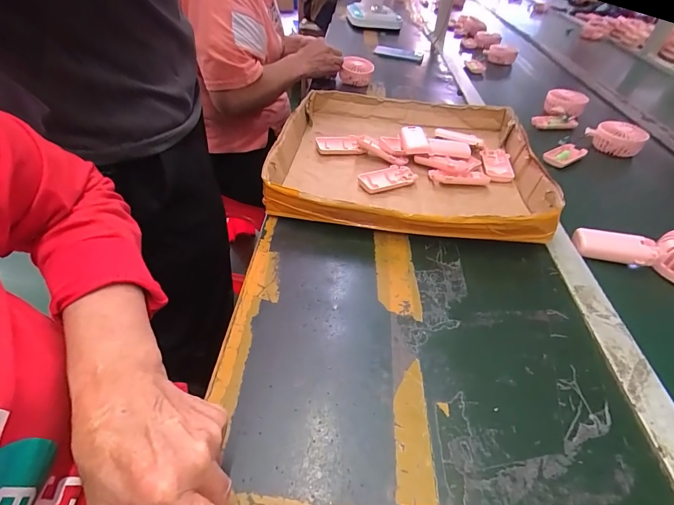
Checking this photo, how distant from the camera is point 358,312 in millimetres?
393

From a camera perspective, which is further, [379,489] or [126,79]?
[126,79]

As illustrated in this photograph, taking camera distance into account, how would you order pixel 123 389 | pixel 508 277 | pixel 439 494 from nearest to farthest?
pixel 123 389
pixel 439 494
pixel 508 277

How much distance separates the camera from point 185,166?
1.476ft

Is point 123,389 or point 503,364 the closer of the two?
point 123,389

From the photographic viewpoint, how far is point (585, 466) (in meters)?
0.296

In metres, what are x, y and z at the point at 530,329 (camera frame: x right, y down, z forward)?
(0.215, 0.085, 0.392)

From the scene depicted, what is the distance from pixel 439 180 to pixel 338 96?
25.0 centimetres

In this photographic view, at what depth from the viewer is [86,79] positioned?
32.7 cm

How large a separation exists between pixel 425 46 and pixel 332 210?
42.09 inches

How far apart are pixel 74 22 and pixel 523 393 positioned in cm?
52.1

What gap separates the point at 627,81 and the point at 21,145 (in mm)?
1704

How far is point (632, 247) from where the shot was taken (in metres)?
0.463

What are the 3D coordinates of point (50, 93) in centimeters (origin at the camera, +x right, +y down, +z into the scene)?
(-25.6, -14.2, 31.6)

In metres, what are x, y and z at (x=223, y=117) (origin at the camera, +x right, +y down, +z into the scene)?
(-0.236, -0.282, 0.736)

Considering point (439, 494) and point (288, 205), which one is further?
point (288, 205)

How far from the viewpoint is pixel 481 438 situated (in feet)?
1.010

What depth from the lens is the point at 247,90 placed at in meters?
0.646

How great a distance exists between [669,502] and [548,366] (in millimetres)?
124

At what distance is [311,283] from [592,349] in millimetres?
312

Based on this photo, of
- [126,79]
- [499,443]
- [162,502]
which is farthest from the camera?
[126,79]

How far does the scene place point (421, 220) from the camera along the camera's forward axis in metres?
0.442

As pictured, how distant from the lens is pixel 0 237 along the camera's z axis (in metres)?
0.239
